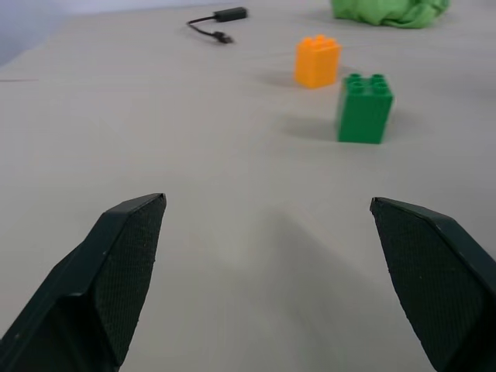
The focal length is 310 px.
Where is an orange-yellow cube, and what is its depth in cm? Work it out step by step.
Location: (318, 53)
Opposite edges: (315, 86), (320, 35)
Apparent span = √((320 − 315)² + (86 − 35)²) = 51 px
Real span ≈ 4.9 cm
Depth = focal length × real span ÷ apparent span = 310 × 4.9 ÷ 51 = 29.8 cm
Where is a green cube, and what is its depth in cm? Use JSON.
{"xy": [366, 98], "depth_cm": 21.4}
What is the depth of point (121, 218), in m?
0.073
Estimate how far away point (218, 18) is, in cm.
55.3
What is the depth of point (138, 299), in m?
0.077
